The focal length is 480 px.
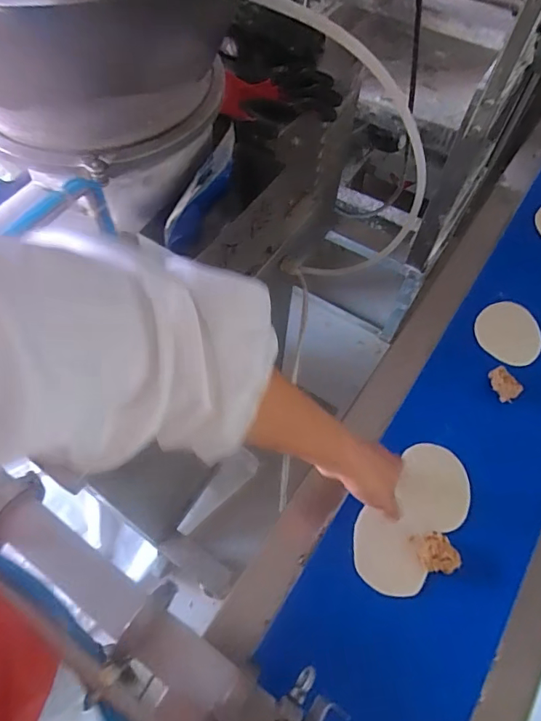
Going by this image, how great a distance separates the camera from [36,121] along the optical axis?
16.14 inches

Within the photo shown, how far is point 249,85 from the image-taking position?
62.2 cm

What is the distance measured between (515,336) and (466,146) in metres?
0.49

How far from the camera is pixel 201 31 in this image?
0.35m

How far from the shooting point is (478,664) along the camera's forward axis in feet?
1.64

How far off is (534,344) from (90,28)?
64.2 centimetres

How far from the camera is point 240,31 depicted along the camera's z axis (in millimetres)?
622

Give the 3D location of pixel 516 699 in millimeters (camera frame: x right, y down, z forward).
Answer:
(238, 328, 501)

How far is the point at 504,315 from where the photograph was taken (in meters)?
0.69

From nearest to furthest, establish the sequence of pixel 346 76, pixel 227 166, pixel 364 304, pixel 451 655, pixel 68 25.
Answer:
pixel 68 25
pixel 451 655
pixel 227 166
pixel 346 76
pixel 364 304

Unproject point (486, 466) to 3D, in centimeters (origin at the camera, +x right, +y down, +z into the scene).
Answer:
(26.6, 12.8, 61.2)

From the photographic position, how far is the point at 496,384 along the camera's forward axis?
628mm

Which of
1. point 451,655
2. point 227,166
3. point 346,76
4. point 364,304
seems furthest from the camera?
point 364,304

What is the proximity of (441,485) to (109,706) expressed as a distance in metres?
0.44

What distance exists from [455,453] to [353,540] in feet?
0.57

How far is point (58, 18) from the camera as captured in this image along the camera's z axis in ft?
0.95

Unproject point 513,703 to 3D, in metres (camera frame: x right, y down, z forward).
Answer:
(0.234, 0.331, 0.500)

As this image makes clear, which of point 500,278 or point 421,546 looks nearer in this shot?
point 421,546

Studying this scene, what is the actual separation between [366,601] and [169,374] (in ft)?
1.28

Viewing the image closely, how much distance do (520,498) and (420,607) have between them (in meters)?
0.18

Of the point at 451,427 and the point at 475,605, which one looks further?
the point at 451,427

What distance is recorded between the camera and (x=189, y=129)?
47.1 cm

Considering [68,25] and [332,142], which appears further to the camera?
[332,142]
